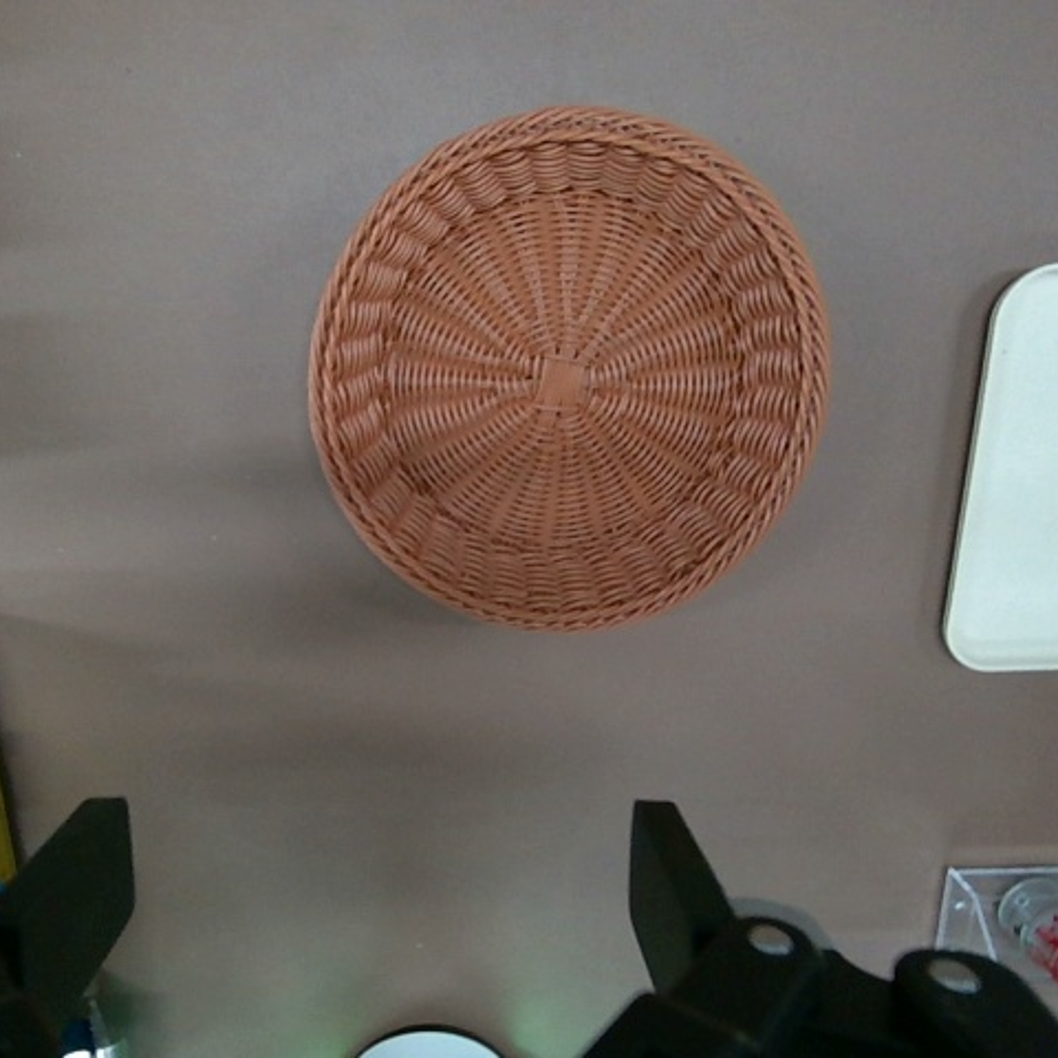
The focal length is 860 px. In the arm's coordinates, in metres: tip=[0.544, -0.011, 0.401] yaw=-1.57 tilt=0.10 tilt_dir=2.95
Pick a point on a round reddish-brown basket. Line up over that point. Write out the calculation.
Round reddish-brown basket: pixel (569, 380)
Going straight down, the gripper lands at: (439, 464)
Gap right in the image ≈ 0.081 m
Gap up in the image ≈ 0.052 m
Image right, in the arm's axes = (cos(yaw), sin(yaw)) = (cos(-1.57), sin(-1.57)) = (0.001, -1.000)
Image up, in the arm's axes = (-sin(yaw), cos(yaw)) = (1.000, 0.001)
Move = gap right * image right + gap up * image up = 0.081 * (0.001, -1.000) + 0.052 * (1.000, 0.001) = (0.052, -0.081) m
New position = tip + move = (0.544, -0.011) + (0.052, -0.081) = (0.596, -0.092) m
Length of the move = sqrt(0.052^2 + (-0.081)^2) = 0.096 m
Lined up before moving (within 0.02 m)? 0.096 >= 0.02, so no
